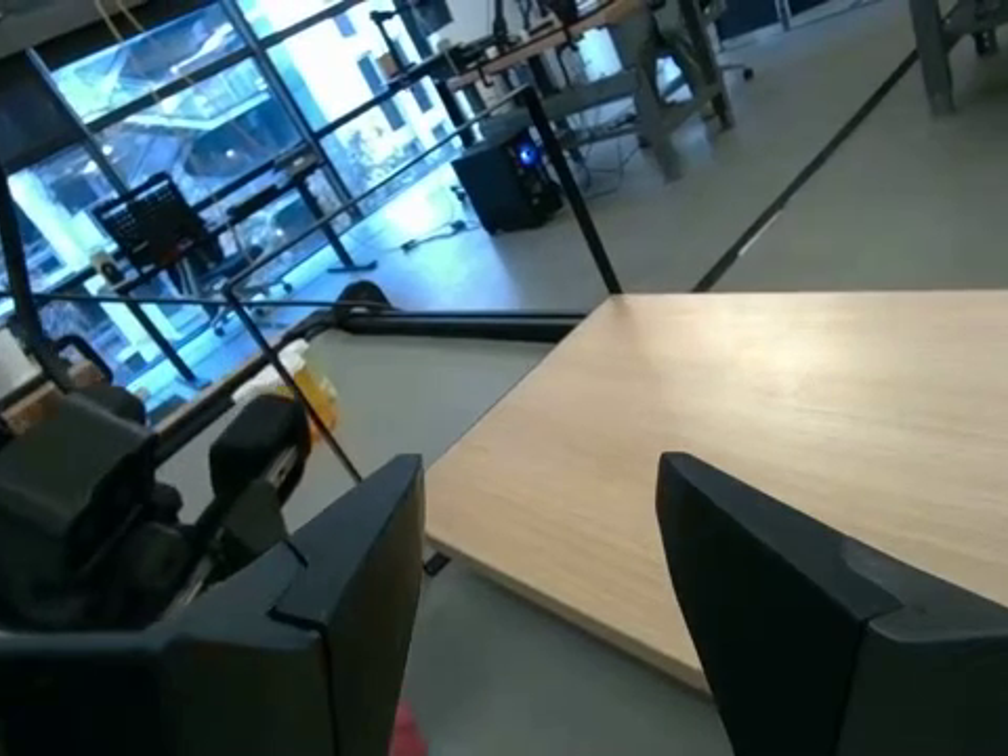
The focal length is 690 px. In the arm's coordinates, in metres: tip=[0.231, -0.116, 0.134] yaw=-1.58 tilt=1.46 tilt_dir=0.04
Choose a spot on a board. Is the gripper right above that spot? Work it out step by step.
Board: at (874, 421)
Going straight down, the gripper lands: below the picture
Gap right in the picture ≈ 0.083 m
Gap up in the picture ≈ 0.098 m
Picture right, in the arm's axes = (cos(yaw), sin(yaw)) = (cos(-1.58), sin(-1.58)) = (-0.009, -1.000)
Picture up, in the arm's axes = (-sin(yaw), cos(yaw)) = (1.000, -0.009)
Move = gap right · picture right + gap up · picture up = 0.083 · (-0.009, -1.000) + 0.098 · (1.000, -0.009) = (0.097, -0.084) m
Goal = tip + move = (0.231, -0.116) + (0.097, -0.084) = (0.328, -0.200) m
Length of the move = √(0.097² + (-0.084)²) = 0.128 m
Lined up (within 0.02 m)? 0.128 ≥ 0.02, so no
